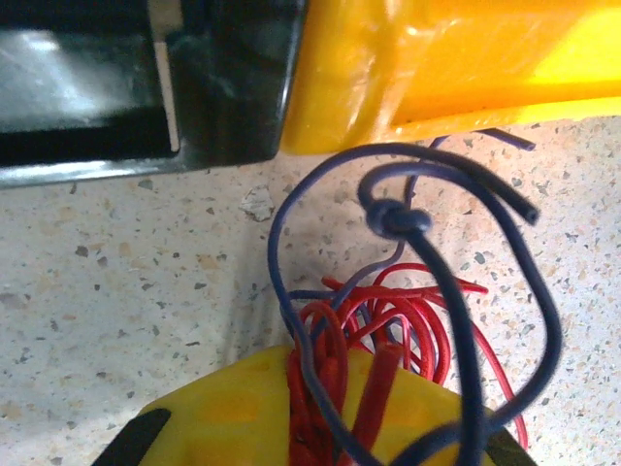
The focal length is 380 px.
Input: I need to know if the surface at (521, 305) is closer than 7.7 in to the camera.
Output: yes
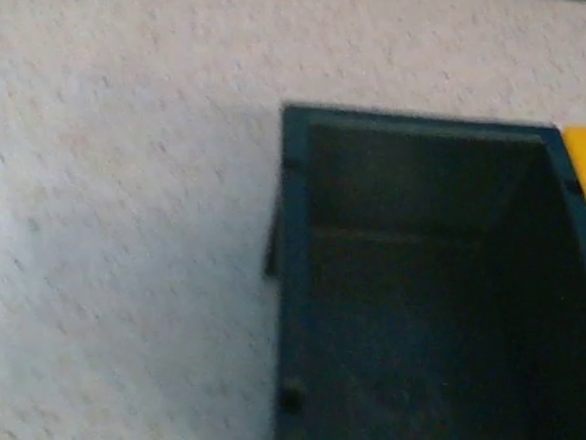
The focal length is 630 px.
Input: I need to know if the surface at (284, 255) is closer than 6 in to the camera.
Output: no
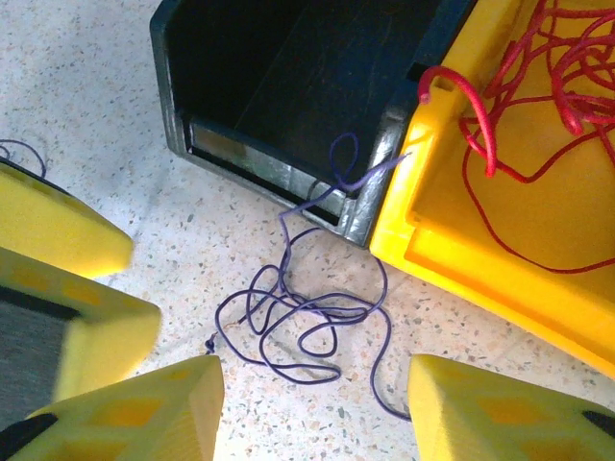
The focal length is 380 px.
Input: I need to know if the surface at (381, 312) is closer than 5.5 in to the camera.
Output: no
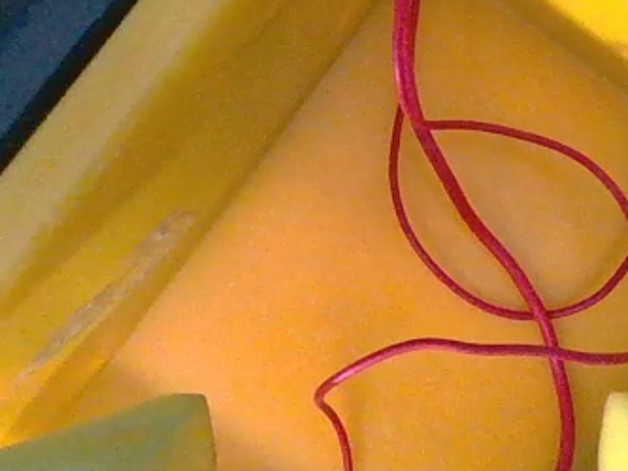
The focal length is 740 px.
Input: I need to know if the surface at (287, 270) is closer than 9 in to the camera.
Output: yes
